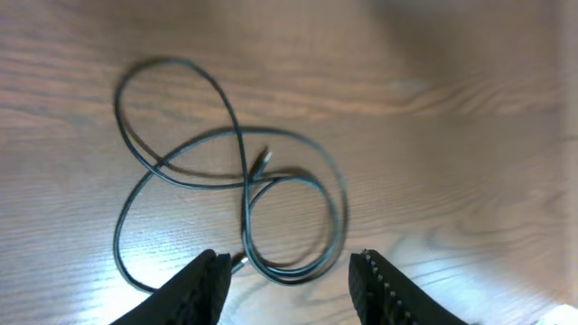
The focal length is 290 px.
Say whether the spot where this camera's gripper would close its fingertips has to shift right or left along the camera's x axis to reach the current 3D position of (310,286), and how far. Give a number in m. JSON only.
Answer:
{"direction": "right", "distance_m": 0.025}

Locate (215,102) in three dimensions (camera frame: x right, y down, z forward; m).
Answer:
(-0.081, -0.064, 0.313)

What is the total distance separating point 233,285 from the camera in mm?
82

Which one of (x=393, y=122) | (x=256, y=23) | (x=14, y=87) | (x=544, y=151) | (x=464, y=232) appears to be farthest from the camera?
(x=544, y=151)

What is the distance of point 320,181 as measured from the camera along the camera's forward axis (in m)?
0.375

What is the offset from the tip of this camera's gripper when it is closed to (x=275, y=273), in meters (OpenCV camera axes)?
(-0.017, 0.097, 0.253)

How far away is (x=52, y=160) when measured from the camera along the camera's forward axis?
25.1 centimetres

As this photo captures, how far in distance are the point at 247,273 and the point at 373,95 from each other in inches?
11.32

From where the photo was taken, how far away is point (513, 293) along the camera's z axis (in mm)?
587

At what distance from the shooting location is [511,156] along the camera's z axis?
1.893ft

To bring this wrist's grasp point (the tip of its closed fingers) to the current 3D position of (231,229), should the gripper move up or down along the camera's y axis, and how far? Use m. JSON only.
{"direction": "down", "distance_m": 0.040}

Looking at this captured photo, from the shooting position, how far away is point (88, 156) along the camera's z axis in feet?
0.862

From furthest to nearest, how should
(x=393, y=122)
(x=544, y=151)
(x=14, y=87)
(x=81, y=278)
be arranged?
(x=544, y=151) → (x=393, y=122) → (x=81, y=278) → (x=14, y=87)

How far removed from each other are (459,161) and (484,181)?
0.276ft

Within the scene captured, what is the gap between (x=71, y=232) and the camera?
0.258 meters

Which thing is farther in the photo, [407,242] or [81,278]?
[407,242]

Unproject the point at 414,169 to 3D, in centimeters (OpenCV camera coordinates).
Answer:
(19.0, 1.0, 45.2)

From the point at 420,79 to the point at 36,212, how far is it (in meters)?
0.499

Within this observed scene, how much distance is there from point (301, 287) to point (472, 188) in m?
0.366

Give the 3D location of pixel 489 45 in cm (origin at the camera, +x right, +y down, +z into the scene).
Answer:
(37.0, -21.8, 54.0)

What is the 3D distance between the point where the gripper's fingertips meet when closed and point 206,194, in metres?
0.233

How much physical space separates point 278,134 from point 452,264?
0.387m

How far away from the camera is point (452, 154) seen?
0.493m

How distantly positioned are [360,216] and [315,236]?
75mm

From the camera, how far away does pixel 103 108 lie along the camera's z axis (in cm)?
26.7

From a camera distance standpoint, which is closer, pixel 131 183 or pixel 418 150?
pixel 131 183

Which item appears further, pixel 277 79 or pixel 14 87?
pixel 277 79
